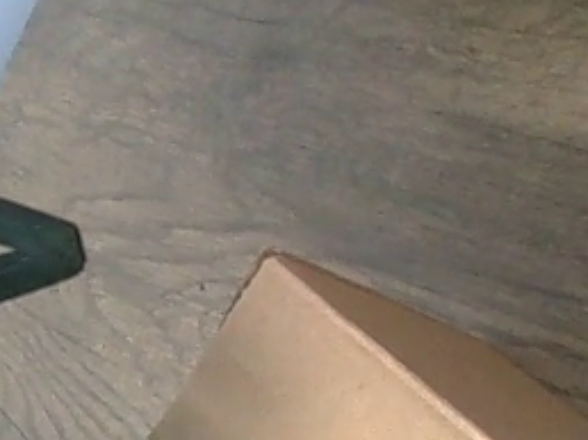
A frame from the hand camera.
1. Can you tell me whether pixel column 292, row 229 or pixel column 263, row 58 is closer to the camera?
In the depth comparison of pixel column 292, row 229 and pixel column 263, row 58, the closer one is pixel column 292, row 229.
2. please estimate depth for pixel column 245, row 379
The z-distance from the camera to pixel column 245, row 379 is 8.6 inches.
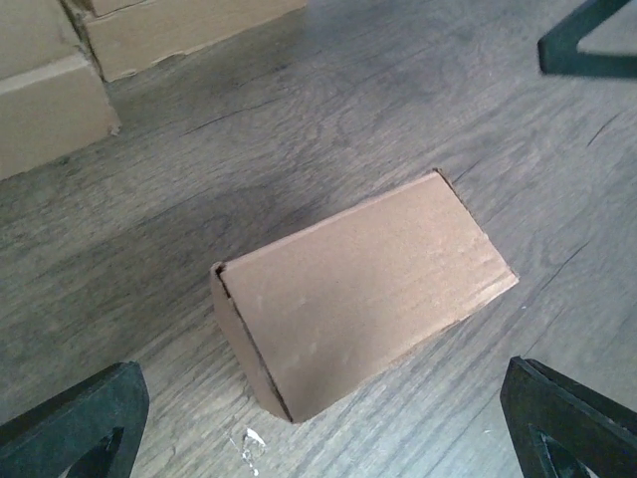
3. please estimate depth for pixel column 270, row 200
The z-distance from the camera to pixel column 270, row 200 is 10.4 inches.
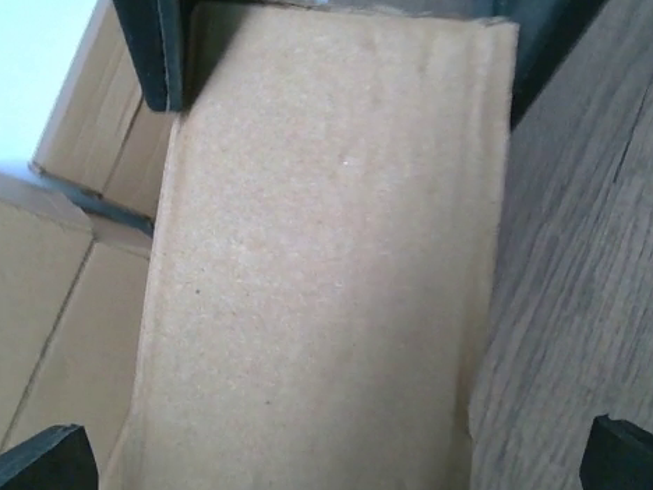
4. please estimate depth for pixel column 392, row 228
The z-distance from the camera to pixel column 392, row 228 is 3.7 inches.
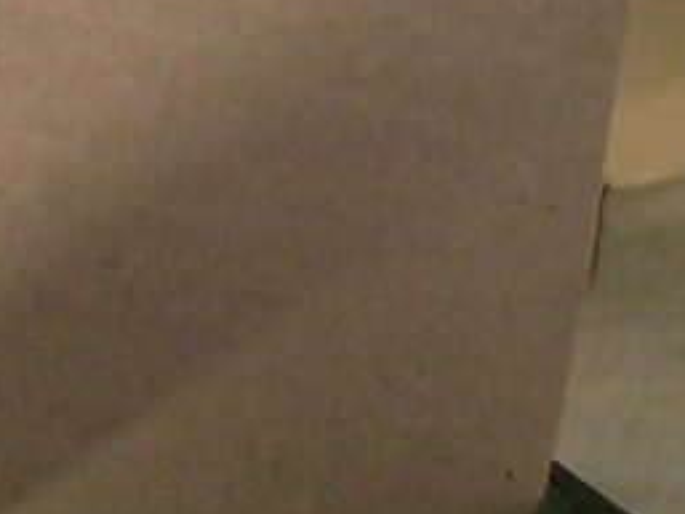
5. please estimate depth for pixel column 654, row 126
The z-distance from the camera to pixel column 654, row 126 is 13.4 inches.
